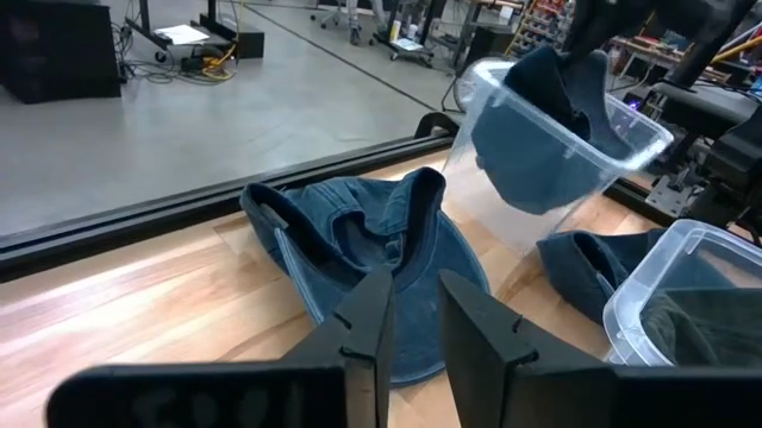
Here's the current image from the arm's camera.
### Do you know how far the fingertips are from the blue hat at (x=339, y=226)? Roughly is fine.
278 mm

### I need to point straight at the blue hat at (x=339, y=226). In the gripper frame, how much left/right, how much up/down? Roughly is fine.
55 mm to the left and 82 mm down

